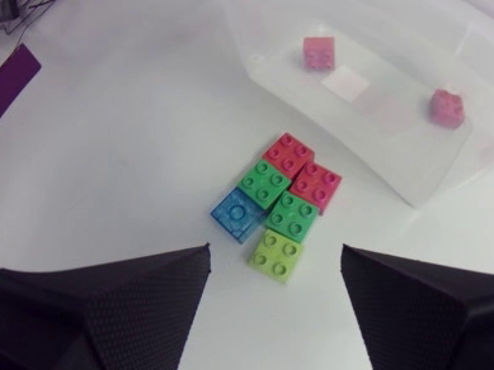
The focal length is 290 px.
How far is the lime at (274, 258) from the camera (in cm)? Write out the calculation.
Physical size ≈ 3.1 cm
Opposite edges: (266, 275), (285, 237)
Size in the image = √((285 - 266)² + (275 - 237)²) = 42 px
Distance = focal length × physical size / size in the image = 290 × 3.1 / 42 = 21.4 cm
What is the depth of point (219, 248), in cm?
22.9
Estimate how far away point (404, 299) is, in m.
0.066
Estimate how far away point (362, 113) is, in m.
0.275
